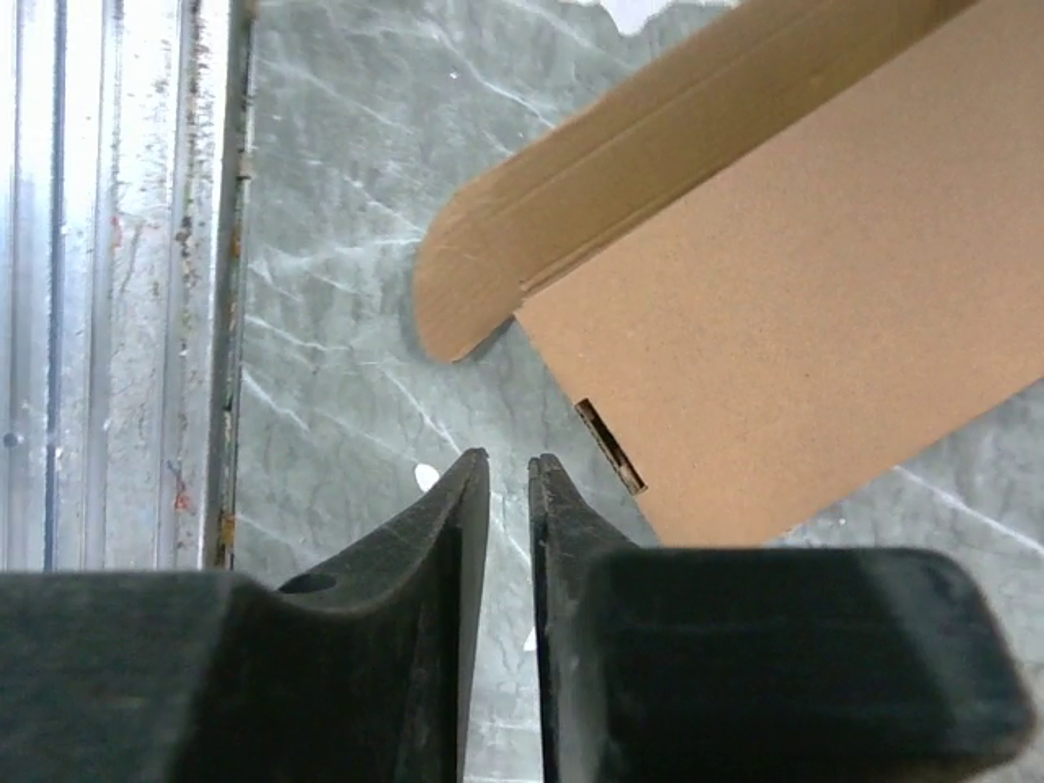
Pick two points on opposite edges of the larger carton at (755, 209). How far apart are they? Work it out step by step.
Physical size ≈ 13.1 cm
Opposite edges: (663, 58), (906, 456)
Size in pixels = √((906 - 663)² + (456 - 58)²) = 466 px
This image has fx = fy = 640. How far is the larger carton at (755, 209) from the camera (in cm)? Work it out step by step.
Depth = focal length × physical size / size in pixels = 640 × 13.1 / 466 = 18.0 cm
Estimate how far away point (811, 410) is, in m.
0.17
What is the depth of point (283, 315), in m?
0.23
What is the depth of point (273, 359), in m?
0.23
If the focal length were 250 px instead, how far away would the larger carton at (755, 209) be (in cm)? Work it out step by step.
Depth = focal length × physical size / size in pixels = 250 × 13.1 / 466 = 7.0 cm
